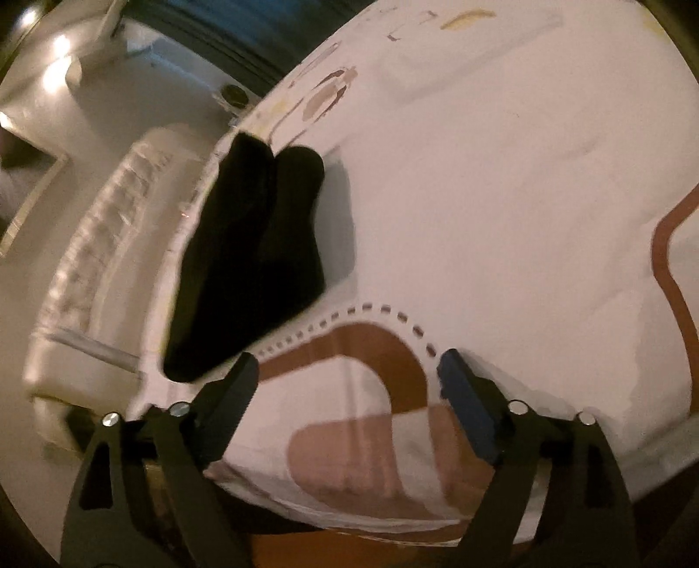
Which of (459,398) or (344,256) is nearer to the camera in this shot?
(459,398)

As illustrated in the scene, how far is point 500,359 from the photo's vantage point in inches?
3.66

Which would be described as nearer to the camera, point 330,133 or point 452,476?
point 452,476

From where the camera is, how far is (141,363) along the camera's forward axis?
0.752 m

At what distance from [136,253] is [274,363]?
1199 millimetres

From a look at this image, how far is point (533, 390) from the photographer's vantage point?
0.258ft

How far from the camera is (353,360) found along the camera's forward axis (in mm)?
145

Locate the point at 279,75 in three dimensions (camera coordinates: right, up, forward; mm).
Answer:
(-765, 2238, 2199)

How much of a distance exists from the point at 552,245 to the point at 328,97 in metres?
0.447

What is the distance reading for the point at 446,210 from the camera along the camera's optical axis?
141 mm

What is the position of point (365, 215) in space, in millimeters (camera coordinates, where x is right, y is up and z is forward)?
(11, 48, 188)

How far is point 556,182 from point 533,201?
0.018 metres

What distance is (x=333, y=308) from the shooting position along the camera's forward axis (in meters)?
0.173

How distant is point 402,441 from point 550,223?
4.72 inches

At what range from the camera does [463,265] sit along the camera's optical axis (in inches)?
4.78

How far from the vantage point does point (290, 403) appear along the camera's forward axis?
6.48 inches

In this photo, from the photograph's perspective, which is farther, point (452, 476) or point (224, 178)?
point (224, 178)

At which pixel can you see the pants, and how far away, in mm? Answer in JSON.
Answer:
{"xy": [254, 254], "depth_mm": 168}
